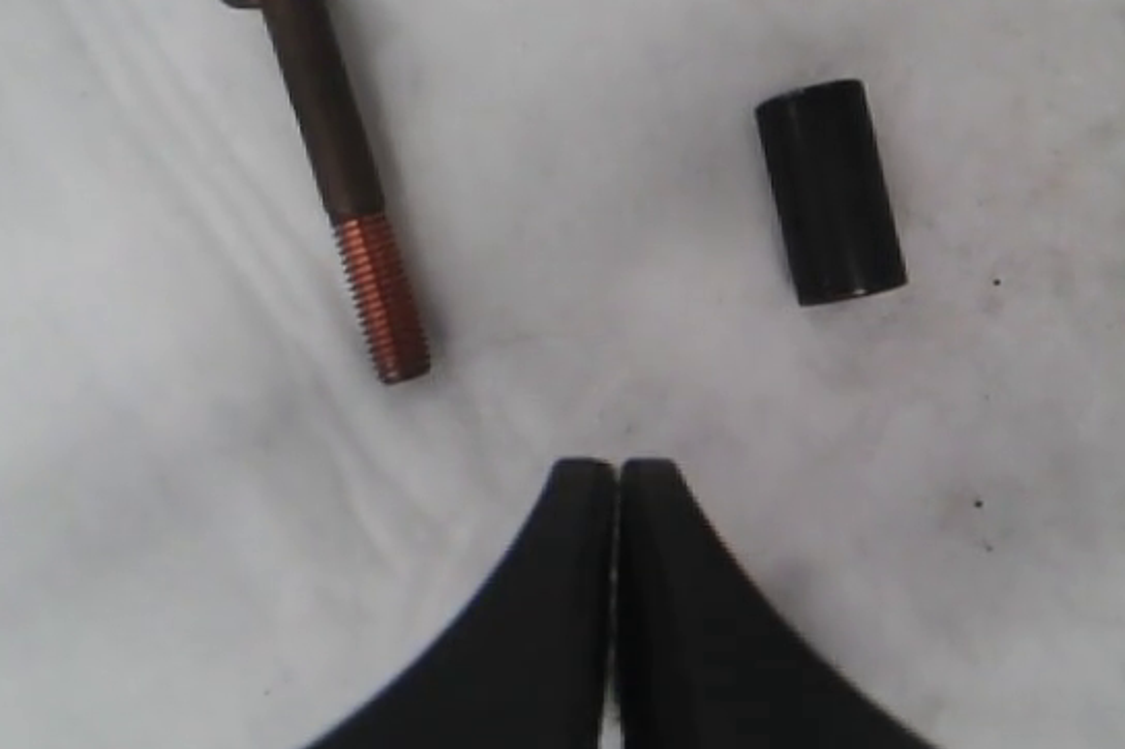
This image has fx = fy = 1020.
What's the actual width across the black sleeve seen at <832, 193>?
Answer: 1.7 cm
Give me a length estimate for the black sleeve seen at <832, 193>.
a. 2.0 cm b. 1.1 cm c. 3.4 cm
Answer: c. 3.4 cm
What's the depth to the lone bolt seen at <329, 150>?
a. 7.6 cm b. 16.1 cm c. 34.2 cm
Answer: b. 16.1 cm
